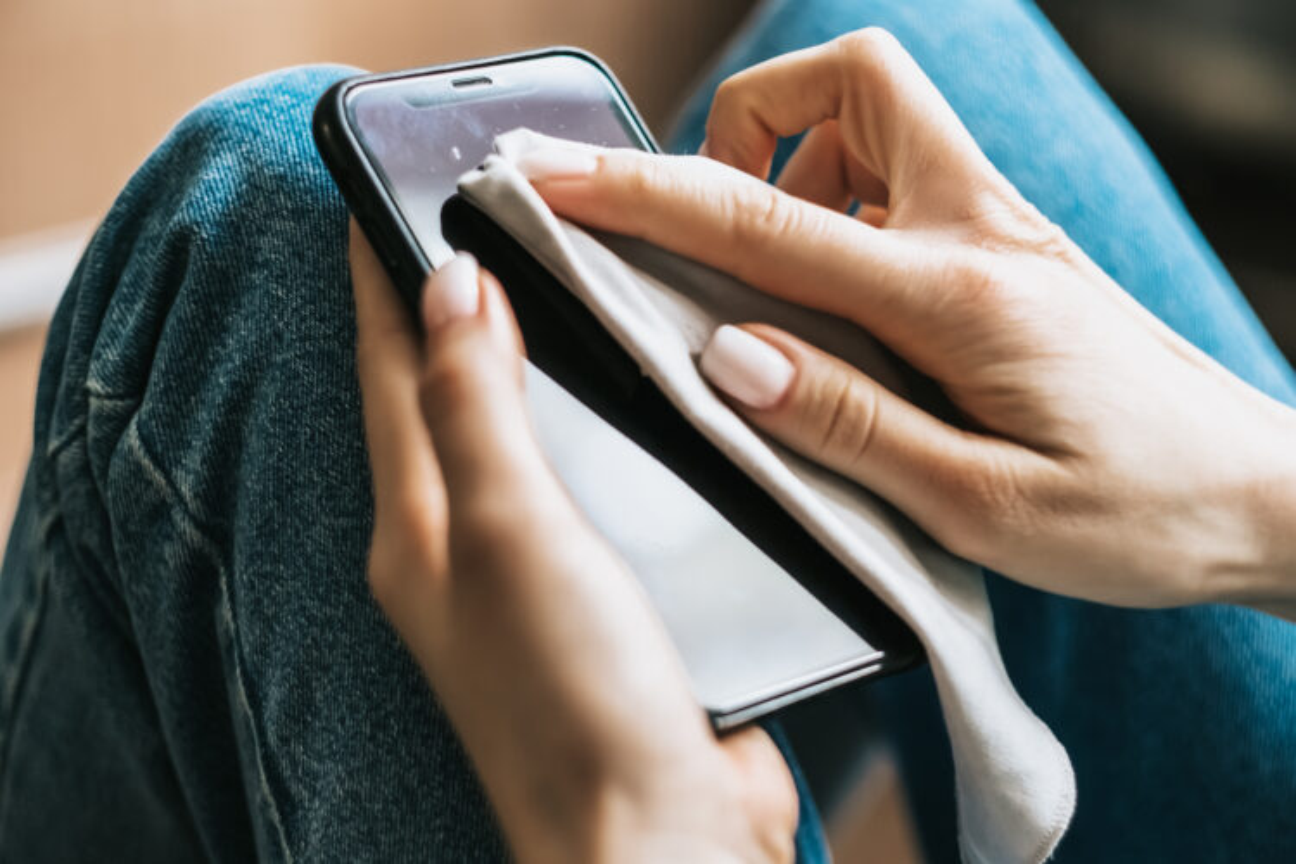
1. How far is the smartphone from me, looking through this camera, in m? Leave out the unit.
0.304
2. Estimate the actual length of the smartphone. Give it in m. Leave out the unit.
0.135
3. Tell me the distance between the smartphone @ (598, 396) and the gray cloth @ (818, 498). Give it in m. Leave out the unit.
0.044
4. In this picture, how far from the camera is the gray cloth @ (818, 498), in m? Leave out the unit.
0.299
